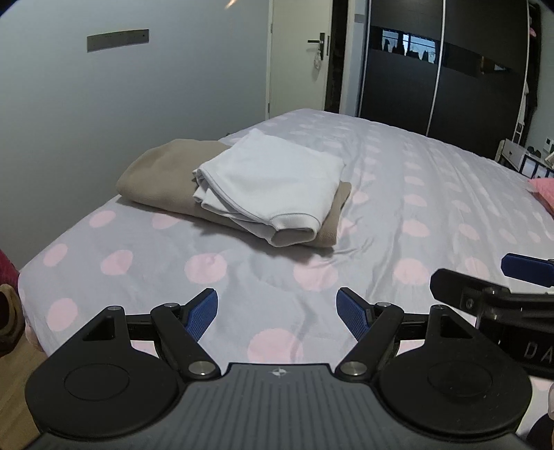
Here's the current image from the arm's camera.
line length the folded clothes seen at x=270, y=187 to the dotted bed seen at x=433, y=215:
0.440 metres
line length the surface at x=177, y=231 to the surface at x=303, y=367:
0.480 metres
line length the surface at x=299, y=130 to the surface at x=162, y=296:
0.962 metres
